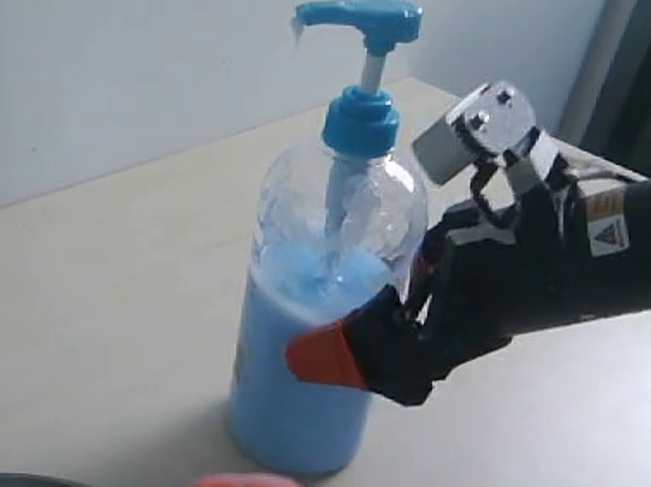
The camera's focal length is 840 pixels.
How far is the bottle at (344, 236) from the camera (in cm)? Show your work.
Actual span ≈ 7.5 cm
Edges: (259, 222), (416, 248)
Span in pixels = sqrt((416 - 259)^2 + (248 - 222)^2) = 159 px
Distance from the camera = focal length * actual span / span in pixels = 840 * 7.5 / 159 = 39.6 cm
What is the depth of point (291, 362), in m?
0.436
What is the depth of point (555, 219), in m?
0.348
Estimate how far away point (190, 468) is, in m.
0.500
